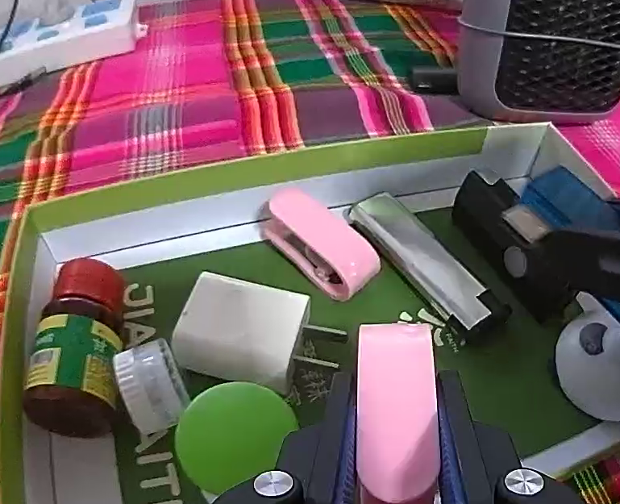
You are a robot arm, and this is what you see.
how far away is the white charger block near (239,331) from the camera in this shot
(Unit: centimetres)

The white charger block near (239,331) sits about 15.6 centimetres away.

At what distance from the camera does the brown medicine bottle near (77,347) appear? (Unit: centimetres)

The depth is 14.0 centimetres.

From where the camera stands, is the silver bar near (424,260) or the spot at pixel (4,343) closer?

That would be the spot at pixel (4,343).

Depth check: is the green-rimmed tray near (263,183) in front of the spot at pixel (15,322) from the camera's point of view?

no

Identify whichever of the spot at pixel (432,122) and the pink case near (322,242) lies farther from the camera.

That would be the spot at pixel (432,122).

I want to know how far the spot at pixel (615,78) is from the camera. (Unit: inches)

Estimated at 9.5 inches.

